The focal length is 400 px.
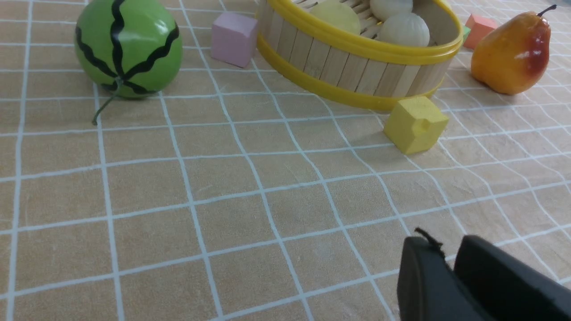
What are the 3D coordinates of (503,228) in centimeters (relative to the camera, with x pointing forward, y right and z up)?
(30.9, 16.4, -4.8)

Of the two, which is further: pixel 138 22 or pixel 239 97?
pixel 239 97

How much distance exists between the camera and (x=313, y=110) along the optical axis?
0.358 meters

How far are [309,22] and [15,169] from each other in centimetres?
24.3

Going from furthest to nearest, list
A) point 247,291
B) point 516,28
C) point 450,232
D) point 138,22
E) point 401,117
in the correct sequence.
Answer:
point 516,28 > point 401,117 > point 450,232 > point 138,22 > point 247,291

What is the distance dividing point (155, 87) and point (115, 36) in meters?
0.044

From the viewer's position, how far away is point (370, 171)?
1.040 feet

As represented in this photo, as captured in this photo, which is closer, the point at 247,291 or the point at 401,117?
the point at 247,291

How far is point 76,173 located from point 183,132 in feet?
0.254

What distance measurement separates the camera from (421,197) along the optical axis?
12.19 inches

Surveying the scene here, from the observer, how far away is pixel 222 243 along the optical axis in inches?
9.40

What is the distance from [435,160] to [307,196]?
0.443ft

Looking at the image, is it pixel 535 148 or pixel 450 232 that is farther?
pixel 535 148

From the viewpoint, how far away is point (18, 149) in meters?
0.250

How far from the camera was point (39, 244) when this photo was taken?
0.212 meters

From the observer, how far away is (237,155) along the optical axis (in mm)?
293

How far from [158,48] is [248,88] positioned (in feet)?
0.321

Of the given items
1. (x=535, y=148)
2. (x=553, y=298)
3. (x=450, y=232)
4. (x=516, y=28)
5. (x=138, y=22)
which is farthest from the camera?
(x=516, y=28)

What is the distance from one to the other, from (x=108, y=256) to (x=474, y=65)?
438mm

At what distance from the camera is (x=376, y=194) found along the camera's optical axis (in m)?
0.300

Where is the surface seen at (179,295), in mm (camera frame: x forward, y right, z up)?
(211, -57, -68)

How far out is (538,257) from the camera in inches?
11.62

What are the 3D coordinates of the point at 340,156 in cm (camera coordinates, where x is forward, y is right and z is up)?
(32.2, 4.2, 0.7)
